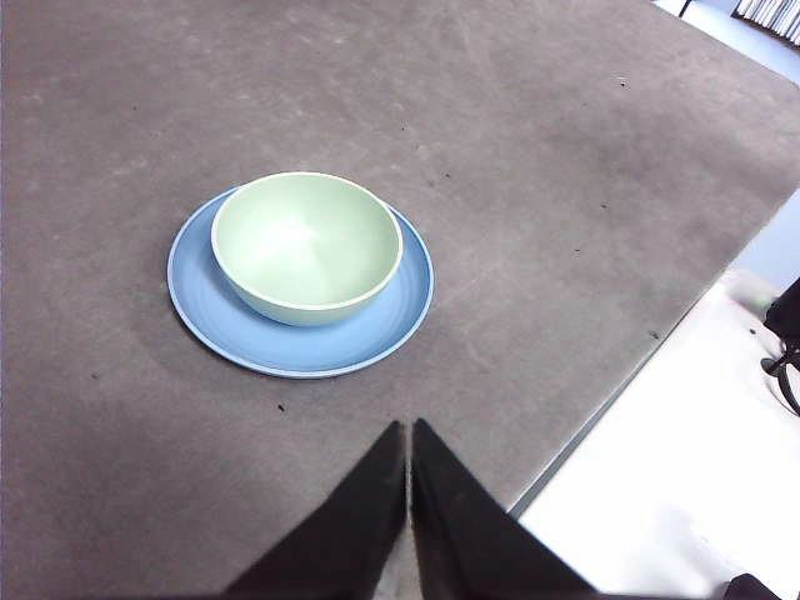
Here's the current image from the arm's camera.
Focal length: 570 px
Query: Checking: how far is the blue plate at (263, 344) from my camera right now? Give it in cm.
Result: 41.2 cm
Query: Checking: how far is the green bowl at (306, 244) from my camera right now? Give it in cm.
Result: 46.6 cm
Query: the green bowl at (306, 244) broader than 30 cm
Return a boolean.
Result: False
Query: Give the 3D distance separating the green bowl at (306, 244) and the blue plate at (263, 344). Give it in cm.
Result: 9.7 cm
